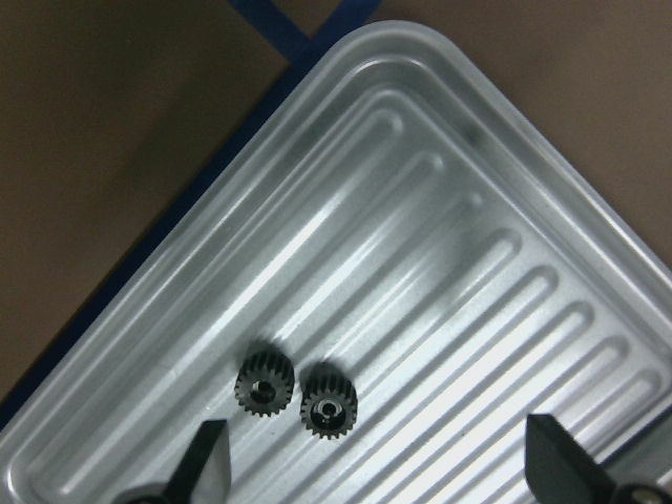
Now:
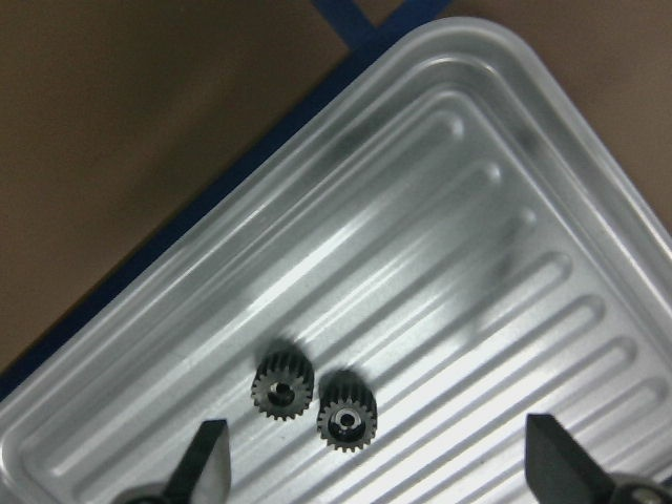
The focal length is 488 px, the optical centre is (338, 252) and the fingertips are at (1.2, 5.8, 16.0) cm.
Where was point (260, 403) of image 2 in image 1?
[245, 403]
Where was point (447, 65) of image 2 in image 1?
[380, 66]
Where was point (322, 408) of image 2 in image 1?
[304, 401]
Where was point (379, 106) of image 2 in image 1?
[322, 111]
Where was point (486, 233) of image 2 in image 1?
[437, 219]
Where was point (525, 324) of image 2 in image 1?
[485, 300]
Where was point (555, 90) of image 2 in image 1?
[481, 79]
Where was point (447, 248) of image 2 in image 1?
[403, 237]
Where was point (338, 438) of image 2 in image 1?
[322, 427]
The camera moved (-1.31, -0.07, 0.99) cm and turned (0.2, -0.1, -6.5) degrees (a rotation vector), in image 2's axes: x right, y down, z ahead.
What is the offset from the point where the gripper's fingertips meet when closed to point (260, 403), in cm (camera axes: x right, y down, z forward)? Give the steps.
In image 1: (245, 403)
Lens distortion: small
Corrected for the turn = (245, 403) rotated by (-0.2, 0.1, 6.5) degrees = (229, 393)
Parallax in x = 229 - 260 = -31 px
Pixels from centre = 229 - 338 = -109 px
Depth = (focal length × move right - pixels from centre × move ahead) / parallax = (488 × (-1.31) - (-109) × 0.99) / (-31) = (-639.28 - (-107.91)) / (-31) = -531.37 / (-31) = 17.1 cm
Right of the camera = (x - centre x) × depth / focal length = (260 - 338) × 17.1 / 488 = -2.7 cm
Down from the camera = (y - centre y) × depth / focal length = (403 - 252) × 17.1 / 488 = 5.3 cm
From the fingertips = (right, down, depth) - fingertips = (-2.7, 5.3, 17.1) - (1.2, 5.8, 16.0) = (-3.9, -0.5, 1.1) cm
Would the fingertips close on that exact spot? maybe
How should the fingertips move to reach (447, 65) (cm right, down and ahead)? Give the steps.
In image 1: (380, 66)
Lens distortion: small
Corrected for the turn = (380, 66) rotated by (-0.2, 0.1, 6.5) degrees = (401, 74)
Parallax in x = 401 - 447 = -46 px
Pixels from centre = 401 - 338 = 63 px
Depth = (focal length × move right - pixels from centre × move ahead) / parallax = (488 × (-1.31) - 63 × 0.99) / (-46) = (-639.28 - 62.37) / (-46) = -701.65 / (-46) = 15.3 cm
Right of the camera = (x - centre x) × depth / focal length = (447 - 338) × 15.3 / 488 = 3.4 cm
Down from the camera = (y - centre y) × depth / focal length = (65 - 252) × 15.3 / 488 = -5.9 cm
From the fingertips = (right, down, depth) - fingertips = (3.4, -5.9, 15.3) - (1.2, 5.8, 16.0) = (2.2, -11.7, -0.7) cm
Would the fingertips close on that exact spot? no
